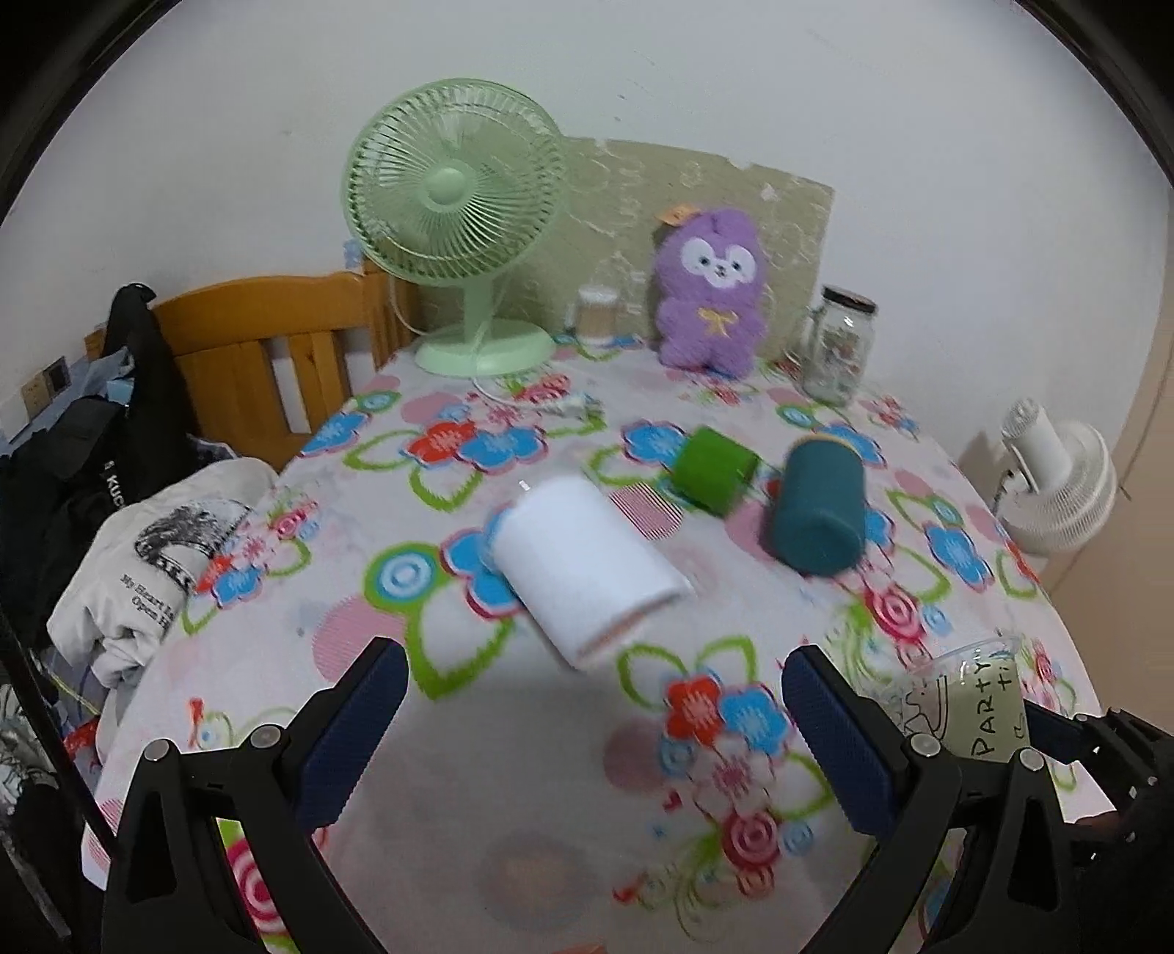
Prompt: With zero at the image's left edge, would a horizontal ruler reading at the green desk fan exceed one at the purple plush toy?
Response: no

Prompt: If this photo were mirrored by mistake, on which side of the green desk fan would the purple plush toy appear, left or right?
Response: left

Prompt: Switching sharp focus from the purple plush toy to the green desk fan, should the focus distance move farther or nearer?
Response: nearer

